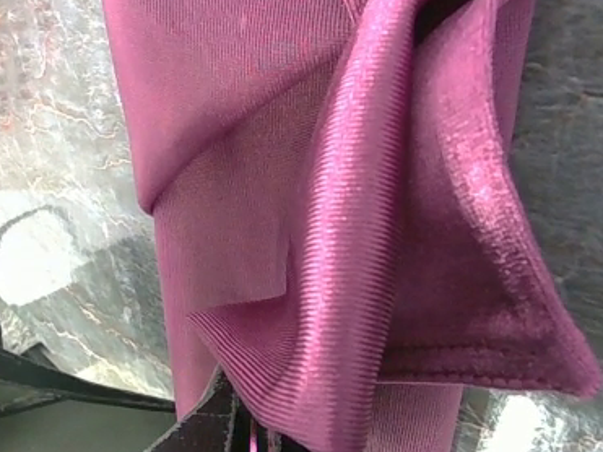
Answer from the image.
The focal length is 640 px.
Operator: I need the depth offset of the spot at pixel 163,182 relative to the spot at pixel 390,86, please. I need it in mm. Tell me briefly.
Robot: 89 mm behind.
Operator: How far is it from the spot at pixel 69,47 over to the spot at pixel 28,277? I need it in mm. Tell me briefly.
Robot: Estimated: 163 mm.
Operator: Estimate the camera's range to the spot at pixel 69,47. I need it in mm. Tell me briefly.
Robot: Roughly 200 mm from the viewpoint.
